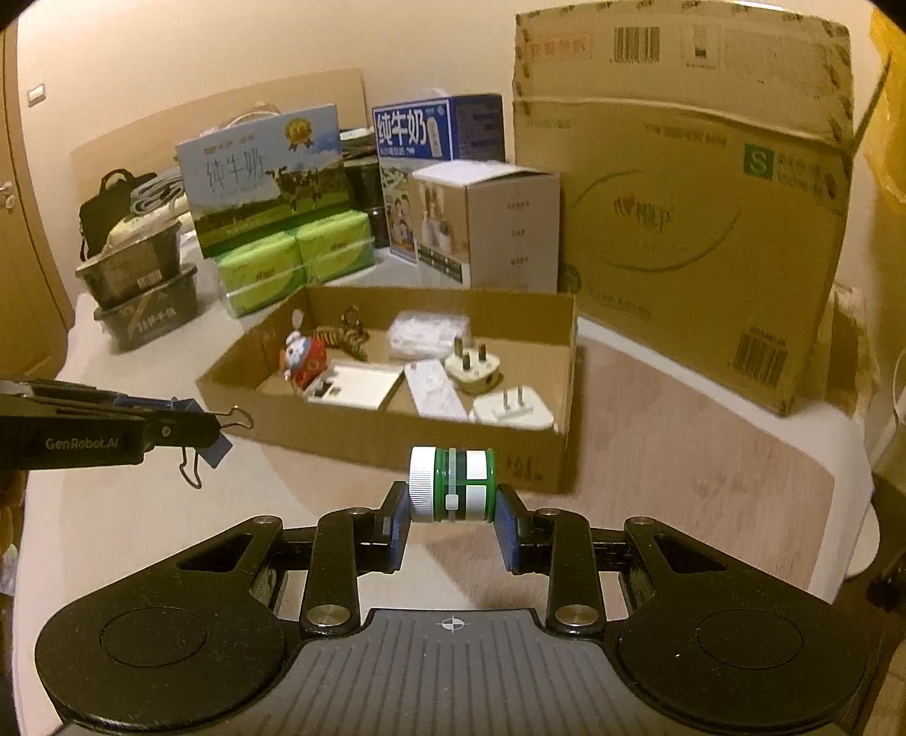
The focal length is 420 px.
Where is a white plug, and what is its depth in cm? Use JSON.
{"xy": [520, 407], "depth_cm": 34.0}
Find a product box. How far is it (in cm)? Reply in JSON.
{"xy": [486, 221], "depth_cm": 41.8}
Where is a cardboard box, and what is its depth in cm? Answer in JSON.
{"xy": [530, 330], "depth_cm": 46.5}
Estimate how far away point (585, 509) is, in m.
0.297
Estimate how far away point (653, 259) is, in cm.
39.8
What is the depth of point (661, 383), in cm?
40.5
